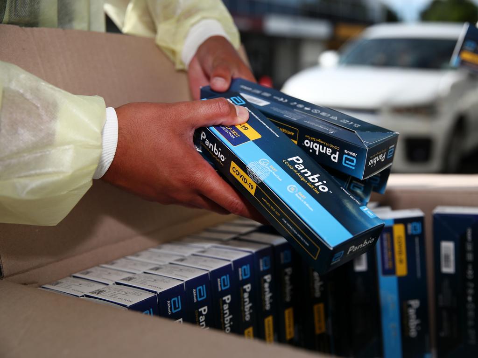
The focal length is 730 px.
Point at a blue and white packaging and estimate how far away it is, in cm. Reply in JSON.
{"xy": [281, 285], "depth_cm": 78.6}
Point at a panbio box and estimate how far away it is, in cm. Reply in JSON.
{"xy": [322, 130], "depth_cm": 67.1}
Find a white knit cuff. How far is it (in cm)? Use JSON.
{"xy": [108, 142], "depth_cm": 65.2}
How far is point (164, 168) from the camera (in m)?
0.672
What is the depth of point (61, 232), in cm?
72.5
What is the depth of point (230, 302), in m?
0.731
